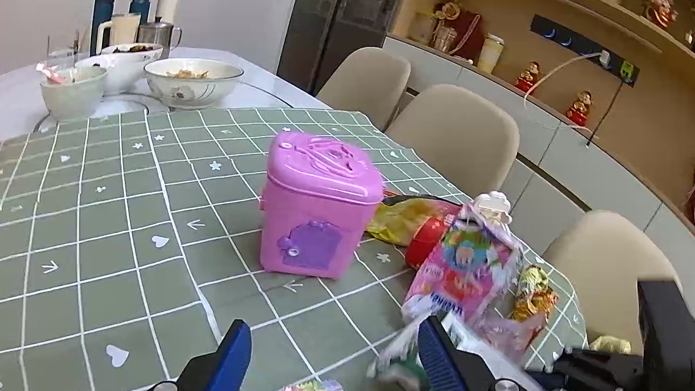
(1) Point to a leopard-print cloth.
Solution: I can't answer that: there isn't a leopard-print cloth in the photo.
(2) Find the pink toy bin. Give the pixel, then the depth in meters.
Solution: (319, 208), 0.214 m
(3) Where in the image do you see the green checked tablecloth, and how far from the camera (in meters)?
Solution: (68, 253), 0.200 m
